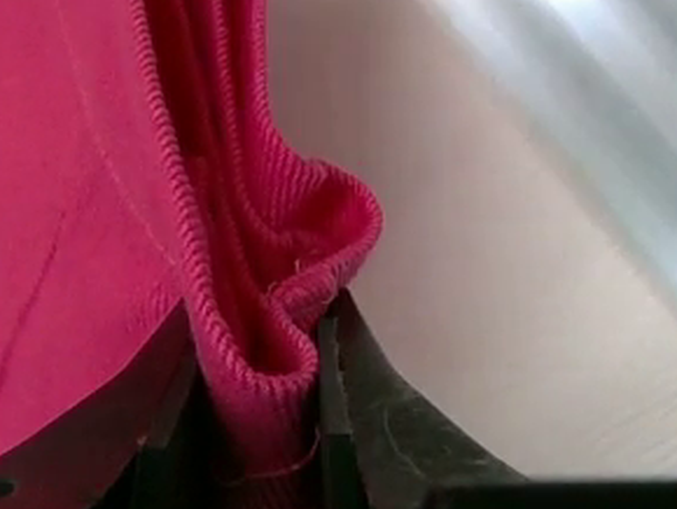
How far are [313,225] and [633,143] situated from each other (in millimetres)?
166

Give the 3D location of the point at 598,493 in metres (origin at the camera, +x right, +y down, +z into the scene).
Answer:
(0.009, 0.009, 0.034)

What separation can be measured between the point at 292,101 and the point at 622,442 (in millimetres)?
144

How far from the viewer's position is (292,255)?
13.4 cm

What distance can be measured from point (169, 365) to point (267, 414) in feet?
0.042

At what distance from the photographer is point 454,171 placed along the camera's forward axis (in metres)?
0.283

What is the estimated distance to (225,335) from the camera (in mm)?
112

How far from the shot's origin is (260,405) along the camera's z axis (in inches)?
4.16

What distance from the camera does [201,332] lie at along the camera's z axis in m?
0.112

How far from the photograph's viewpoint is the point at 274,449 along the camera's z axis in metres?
0.110

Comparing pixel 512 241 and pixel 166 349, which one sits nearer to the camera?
pixel 166 349

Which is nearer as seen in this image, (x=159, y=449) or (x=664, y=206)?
(x=159, y=449)

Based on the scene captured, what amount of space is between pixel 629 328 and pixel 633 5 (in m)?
0.096

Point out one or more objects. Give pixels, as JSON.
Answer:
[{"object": "trousers", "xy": [24, 162]}]

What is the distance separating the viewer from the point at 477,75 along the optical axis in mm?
280

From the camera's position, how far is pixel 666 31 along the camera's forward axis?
0.894 feet

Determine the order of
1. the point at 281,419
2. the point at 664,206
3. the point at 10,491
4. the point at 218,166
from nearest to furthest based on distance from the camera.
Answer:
the point at 10,491 → the point at 281,419 → the point at 218,166 → the point at 664,206

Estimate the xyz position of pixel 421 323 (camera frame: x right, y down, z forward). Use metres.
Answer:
(0.026, 0.021, 0.292)
